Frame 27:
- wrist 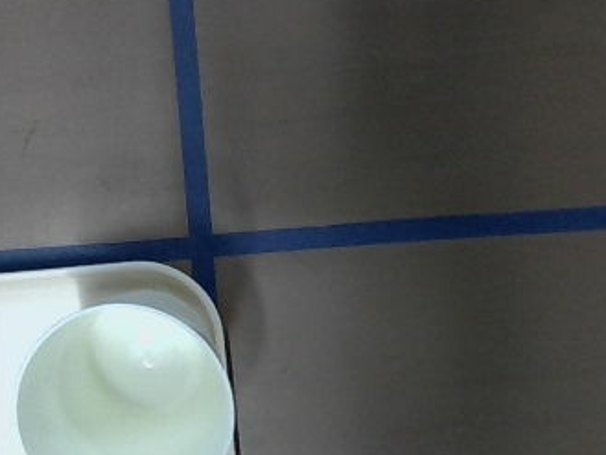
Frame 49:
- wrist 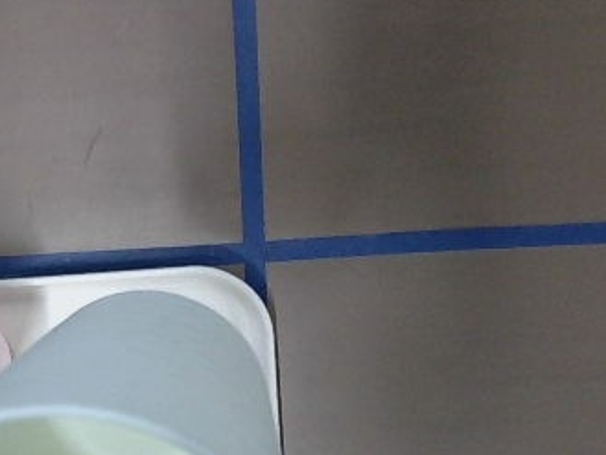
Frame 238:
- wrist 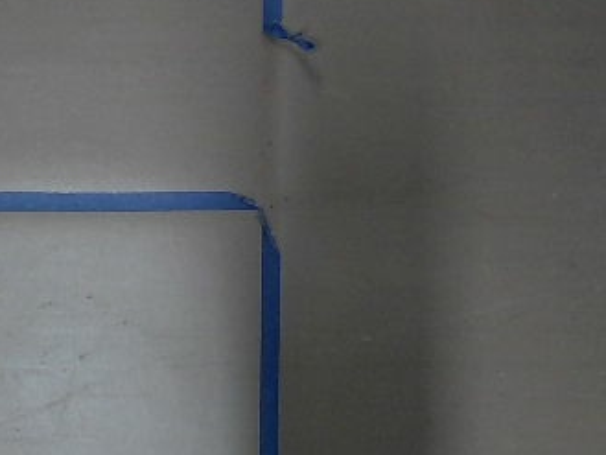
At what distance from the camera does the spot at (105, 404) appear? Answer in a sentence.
The camera is 45.4 centimetres from the spot at (105, 404).
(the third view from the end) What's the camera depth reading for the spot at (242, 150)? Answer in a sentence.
The depth is 36.5 centimetres.
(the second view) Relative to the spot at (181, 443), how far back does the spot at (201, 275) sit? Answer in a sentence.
The spot at (201, 275) is farther by 23.8 centimetres.
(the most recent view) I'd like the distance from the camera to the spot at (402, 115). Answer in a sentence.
It's about 44.8 centimetres away.
